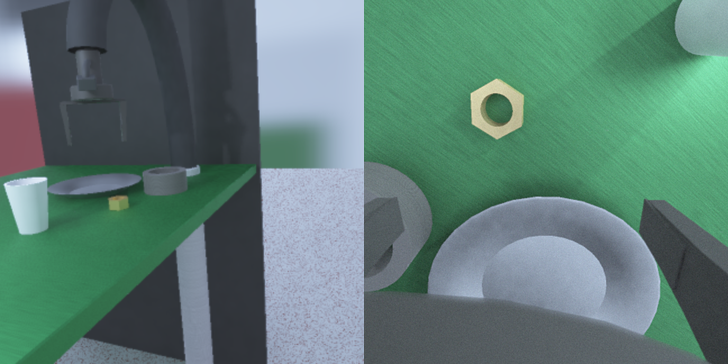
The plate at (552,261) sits 0.278 m from the camera.
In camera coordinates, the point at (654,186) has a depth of 0.256 m.
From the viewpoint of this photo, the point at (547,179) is 0.252 m away.
